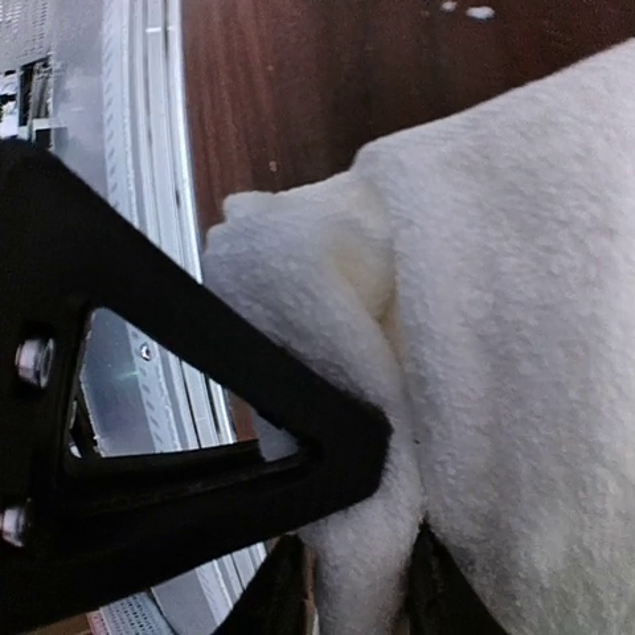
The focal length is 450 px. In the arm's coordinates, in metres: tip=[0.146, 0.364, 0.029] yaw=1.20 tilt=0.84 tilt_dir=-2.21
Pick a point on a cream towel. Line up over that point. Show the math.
Cream towel: at (531, 271)
Spot straight below the gripper: (406, 523)
Gap right in the picture ≈ 0.028 m
Gap up in the picture ≈ 0.064 m
Picture right, in the arm's axes = (cos(yaw), sin(yaw)) = (cos(1.20), sin(1.20)) = (0.362, 0.932)
Picture up, in the arm's axes = (-sin(yaw), cos(yaw)) = (-0.932, 0.362)
Move = gap right * picture right + gap up * picture up = 0.028 * (0.362, 0.932) + 0.064 * (-0.932, 0.362) = (-0.050, 0.049) m
Target = tip + move = (0.146, 0.364) + (-0.050, 0.049) = (0.096, 0.413) m
Length of the move = sqrt((-0.050)^2 + 0.049^2) = 0.070 m
Lined up before moving (within 0.02 m)? 0.070 >= 0.02, so no
